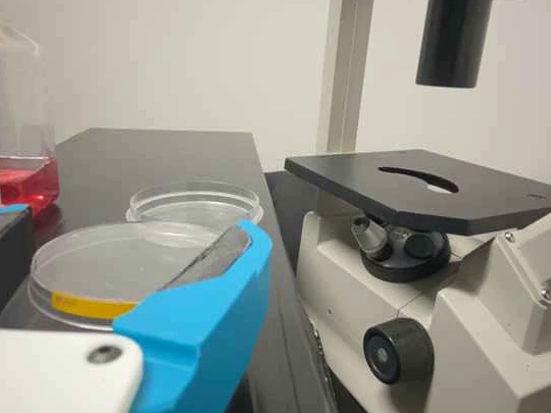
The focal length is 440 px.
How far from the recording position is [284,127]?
1106mm

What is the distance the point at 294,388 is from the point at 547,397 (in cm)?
19.6

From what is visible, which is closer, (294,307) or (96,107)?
(294,307)

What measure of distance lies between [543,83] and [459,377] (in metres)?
0.449

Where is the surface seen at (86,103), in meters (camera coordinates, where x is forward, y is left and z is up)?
(1.069, 0.459, 0.250)

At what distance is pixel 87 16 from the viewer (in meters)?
0.998

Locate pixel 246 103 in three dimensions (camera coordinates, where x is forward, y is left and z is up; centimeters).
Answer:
(108.1, 7.2, 25.4)

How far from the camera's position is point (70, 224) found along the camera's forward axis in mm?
310

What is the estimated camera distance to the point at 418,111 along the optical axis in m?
1.086

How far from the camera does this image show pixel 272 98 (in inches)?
42.47

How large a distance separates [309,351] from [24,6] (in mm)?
1112

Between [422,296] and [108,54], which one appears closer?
[422,296]

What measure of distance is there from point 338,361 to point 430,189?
0.177m

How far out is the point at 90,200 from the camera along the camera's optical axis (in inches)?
14.17

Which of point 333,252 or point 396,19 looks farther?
point 396,19

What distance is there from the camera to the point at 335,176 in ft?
1.197

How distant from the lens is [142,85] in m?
1.056
